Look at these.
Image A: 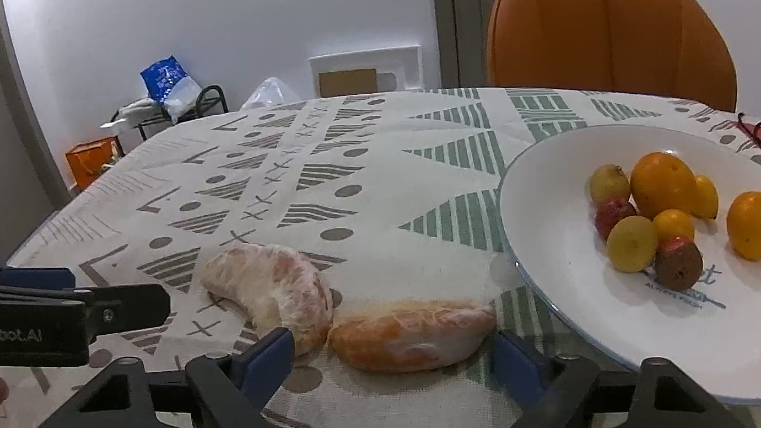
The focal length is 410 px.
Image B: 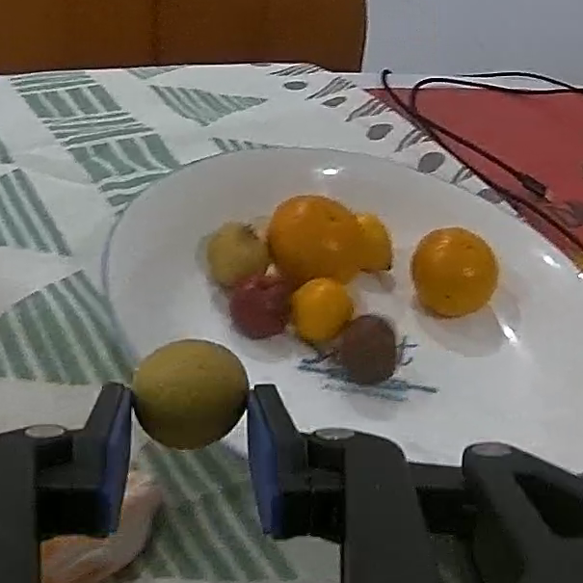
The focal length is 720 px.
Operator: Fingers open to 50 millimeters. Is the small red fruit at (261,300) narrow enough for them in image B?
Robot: Yep.
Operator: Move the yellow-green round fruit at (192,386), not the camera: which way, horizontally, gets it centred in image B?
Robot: Right.
